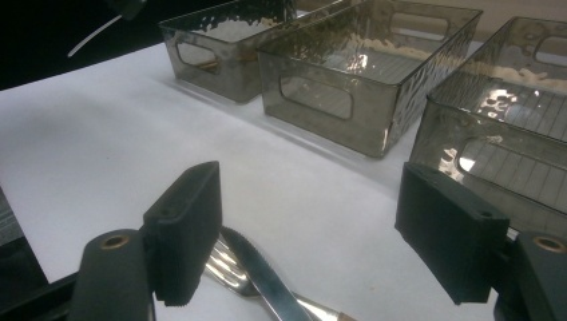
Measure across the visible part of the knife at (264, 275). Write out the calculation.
True size ≈ 1.3 cm
Edge pixels: (254, 284), (272, 270)
Apparent size = √((272 - 254)² + (284 - 270)²) = 23 px
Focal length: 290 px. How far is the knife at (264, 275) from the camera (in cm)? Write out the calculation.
Depth = focal length · true size / apparent size = 290 · 1.3 / 23 = 16.4 cm
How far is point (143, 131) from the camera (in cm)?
32.8
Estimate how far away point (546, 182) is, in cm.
24.0
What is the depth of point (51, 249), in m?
0.216
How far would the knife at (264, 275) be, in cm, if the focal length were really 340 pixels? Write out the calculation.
Depth = focal length · true size / apparent size = 340 · 1.3 / 23 = 19.2 cm
